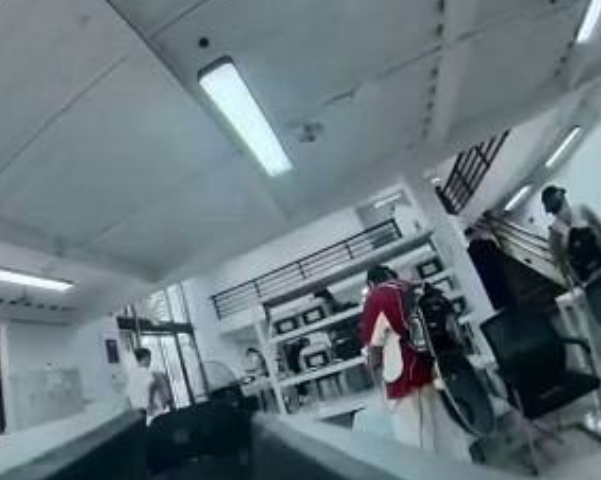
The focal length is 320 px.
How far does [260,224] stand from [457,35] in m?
2.713

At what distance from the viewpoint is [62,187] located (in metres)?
1.985

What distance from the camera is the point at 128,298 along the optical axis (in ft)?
12.907

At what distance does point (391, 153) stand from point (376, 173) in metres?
0.275

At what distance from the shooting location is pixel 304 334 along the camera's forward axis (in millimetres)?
3110

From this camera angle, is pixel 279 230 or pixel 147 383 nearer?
pixel 147 383

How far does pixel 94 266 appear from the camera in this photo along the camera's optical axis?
9.526 ft

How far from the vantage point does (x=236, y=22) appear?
1604 mm

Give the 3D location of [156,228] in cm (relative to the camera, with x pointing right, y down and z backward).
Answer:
(-146.5, -13.5, -305.7)

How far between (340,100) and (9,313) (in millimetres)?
4672

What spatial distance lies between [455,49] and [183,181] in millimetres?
2472

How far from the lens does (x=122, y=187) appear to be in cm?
231.2

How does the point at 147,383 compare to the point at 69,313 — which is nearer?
the point at 147,383

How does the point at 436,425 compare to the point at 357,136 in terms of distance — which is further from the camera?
the point at 357,136

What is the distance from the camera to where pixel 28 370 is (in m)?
3.009

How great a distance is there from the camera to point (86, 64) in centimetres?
134.3

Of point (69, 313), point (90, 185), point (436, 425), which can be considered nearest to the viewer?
point (436, 425)

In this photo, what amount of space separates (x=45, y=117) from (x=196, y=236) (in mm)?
2279

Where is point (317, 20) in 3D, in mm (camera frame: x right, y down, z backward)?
(173, -1335, -1827)

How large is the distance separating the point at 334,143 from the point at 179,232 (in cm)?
185.4

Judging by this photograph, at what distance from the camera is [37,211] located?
203.1 centimetres

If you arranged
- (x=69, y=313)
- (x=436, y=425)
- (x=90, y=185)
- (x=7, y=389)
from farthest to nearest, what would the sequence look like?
(x=69, y=313), (x=7, y=389), (x=90, y=185), (x=436, y=425)

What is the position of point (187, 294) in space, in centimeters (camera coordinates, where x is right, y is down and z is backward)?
(-211.3, 104.3, -578.8)
